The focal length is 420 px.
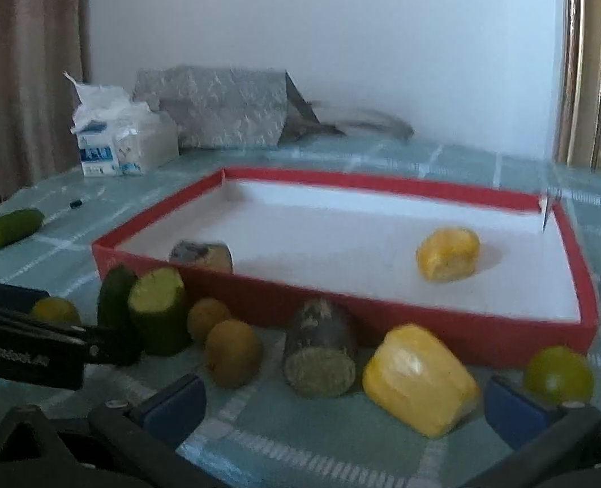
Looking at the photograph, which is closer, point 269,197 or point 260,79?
point 269,197

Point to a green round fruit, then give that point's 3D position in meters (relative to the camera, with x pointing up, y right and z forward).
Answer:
[558,376], at (-0.054, 0.107, 0.146)

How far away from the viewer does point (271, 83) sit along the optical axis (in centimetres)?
58.8

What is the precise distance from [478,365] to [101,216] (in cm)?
40.0

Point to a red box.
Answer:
(471, 333)

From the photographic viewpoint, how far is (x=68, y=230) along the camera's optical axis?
1.317ft

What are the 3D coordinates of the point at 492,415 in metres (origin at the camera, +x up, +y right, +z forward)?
(-0.051, 0.057, 0.109)

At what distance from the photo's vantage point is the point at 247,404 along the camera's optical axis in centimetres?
18.5

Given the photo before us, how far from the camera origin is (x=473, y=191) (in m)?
0.345

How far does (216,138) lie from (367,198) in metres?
0.339

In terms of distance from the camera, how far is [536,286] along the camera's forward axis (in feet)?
0.833

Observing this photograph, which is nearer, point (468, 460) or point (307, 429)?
point (468, 460)

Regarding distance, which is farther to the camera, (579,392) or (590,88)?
(590,88)

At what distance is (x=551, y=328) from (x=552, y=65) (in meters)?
0.705

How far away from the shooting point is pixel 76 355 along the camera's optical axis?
159 millimetres

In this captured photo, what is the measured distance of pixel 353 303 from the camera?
20.3 centimetres

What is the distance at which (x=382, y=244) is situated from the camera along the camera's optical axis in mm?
321

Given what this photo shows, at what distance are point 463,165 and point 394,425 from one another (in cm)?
44.5

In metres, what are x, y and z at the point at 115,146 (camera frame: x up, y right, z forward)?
(0.142, -0.266, 0.555)
